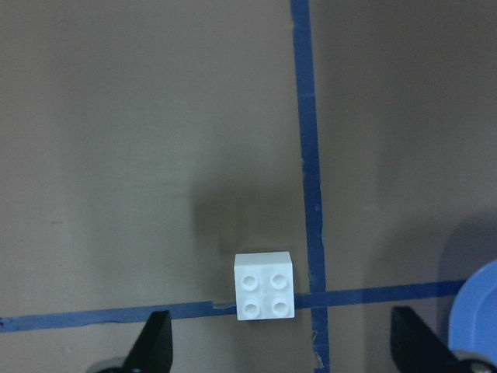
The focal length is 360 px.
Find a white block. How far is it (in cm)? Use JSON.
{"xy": [262, 273], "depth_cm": 19.8}
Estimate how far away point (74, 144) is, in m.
0.202
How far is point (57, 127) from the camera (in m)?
0.200
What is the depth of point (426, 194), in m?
0.206
